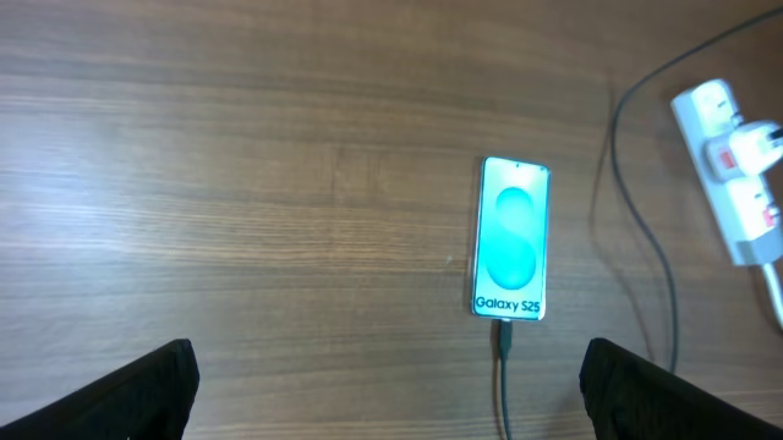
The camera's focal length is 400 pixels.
Question: How far apart sideways are the gripper tips and the little dark plug at (502,336), and in what direction? Use inches. Return JSON. Positive means right.
Answer: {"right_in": 4}

Question: Along the gripper's forward direction, how far do the fingertips have left to the little dark plug at (502,336)? Use inches. Return JSON.
Answer: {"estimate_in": 8}

